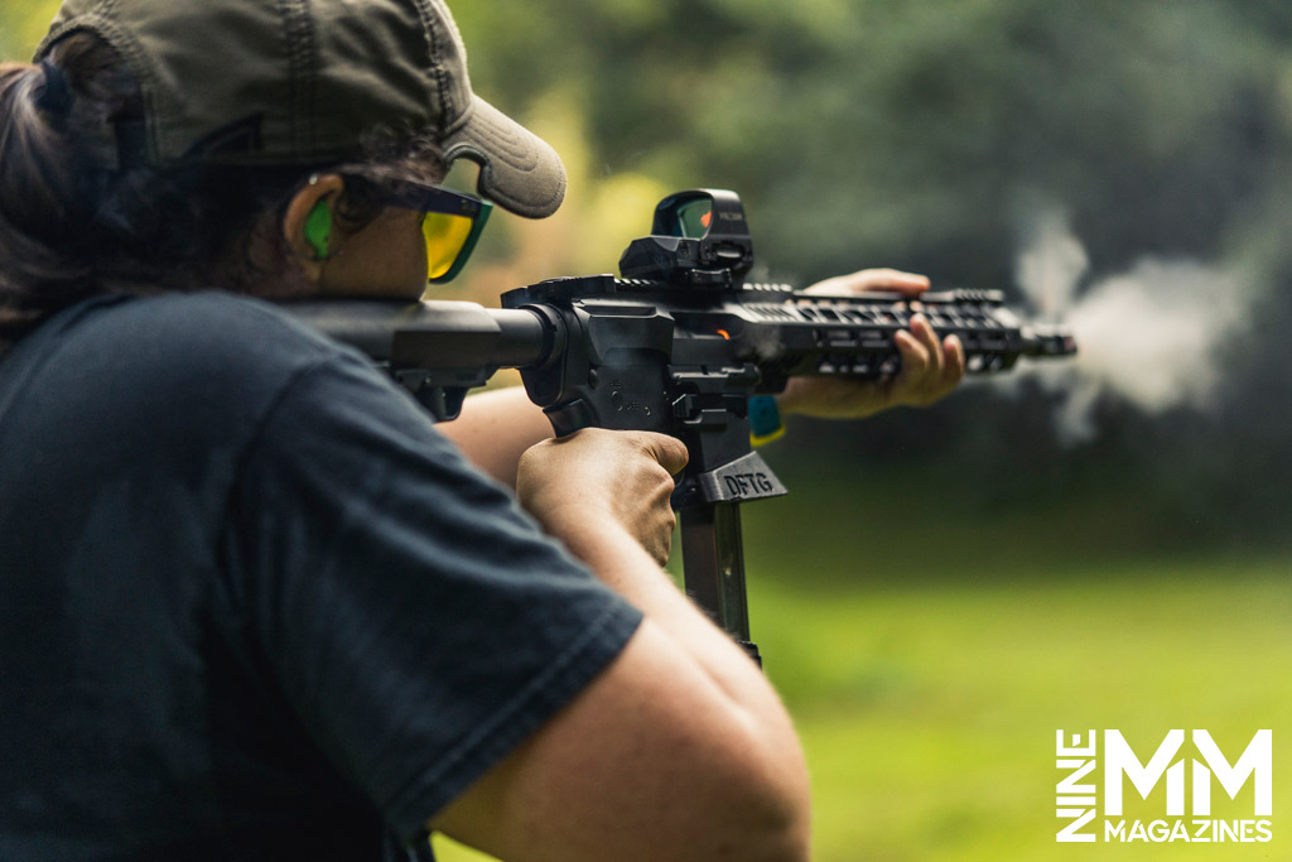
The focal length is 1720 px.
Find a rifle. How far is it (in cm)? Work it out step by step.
Position in the image: (678, 357)
Opposite edges: (297, 306), (1071, 351)
Span in pixels = sqrt((1071 - 297)^2 + (351 - 306)^2) = 775 px
Physical span ≈ 62.1 cm
Depth = focal length * physical span / span in pixels = 1720 * 62.1 / 775 = 137.8 cm
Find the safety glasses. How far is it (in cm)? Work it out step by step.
Position in the image: (437, 221)
Opposite edges: (345, 177), (473, 249)
Span in pixels = sqrt((473 - 345)^2 + (249 - 177)^2) = 147 px
Physical span ≈ 8.9 cm
Depth = focal length * physical span / span in pixels = 1720 * 8.9 / 147 = 104.1 cm
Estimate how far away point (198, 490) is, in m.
0.825
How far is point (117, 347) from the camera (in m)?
0.852
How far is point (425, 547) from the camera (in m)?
0.822
